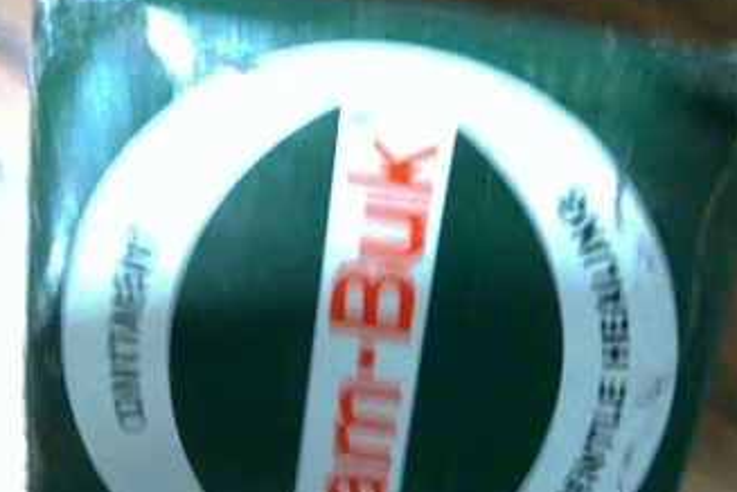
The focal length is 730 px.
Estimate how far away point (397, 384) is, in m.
0.07
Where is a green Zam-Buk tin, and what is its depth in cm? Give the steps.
Pixel: (393, 204)
Edge pixels: (30, 277), (712, 361)
Span in pixels = sqrt((712 - 30)**2 + (361 - 277)**2) = 687 px
Real span ~ 6.3 cm
Distance from the camera = focal length * real span / span in pixels = 730 * 6.3 / 687 = 6.7 cm
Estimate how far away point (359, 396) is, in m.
0.07
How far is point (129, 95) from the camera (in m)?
0.06
